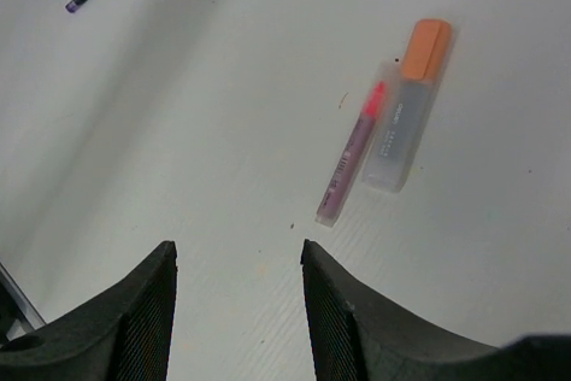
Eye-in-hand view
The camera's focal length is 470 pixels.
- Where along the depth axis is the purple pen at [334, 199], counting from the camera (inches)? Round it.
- About 13 inches.
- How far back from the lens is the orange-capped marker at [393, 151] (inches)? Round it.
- About 12 inches.
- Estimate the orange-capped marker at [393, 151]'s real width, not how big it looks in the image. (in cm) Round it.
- About 2 centimeters.
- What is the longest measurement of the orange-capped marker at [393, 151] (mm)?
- About 115 millimeters.
